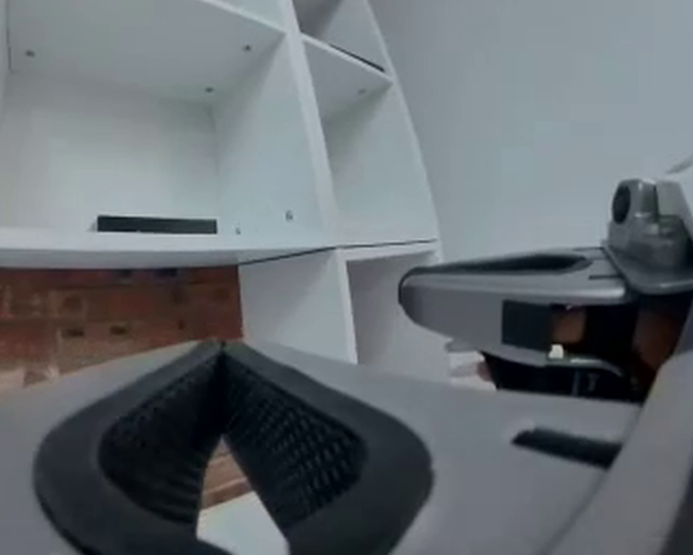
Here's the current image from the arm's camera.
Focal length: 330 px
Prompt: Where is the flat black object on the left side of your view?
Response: On a white shelf

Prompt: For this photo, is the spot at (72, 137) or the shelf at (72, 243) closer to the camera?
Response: shelf at (72, 243)

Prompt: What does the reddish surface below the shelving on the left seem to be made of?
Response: Brick

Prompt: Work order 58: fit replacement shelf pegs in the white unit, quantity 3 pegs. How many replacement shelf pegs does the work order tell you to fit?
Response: The work order calls for 3 pegs.

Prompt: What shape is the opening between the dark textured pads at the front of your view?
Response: Roughly triangular, pointed at the top

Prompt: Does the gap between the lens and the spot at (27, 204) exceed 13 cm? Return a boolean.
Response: True

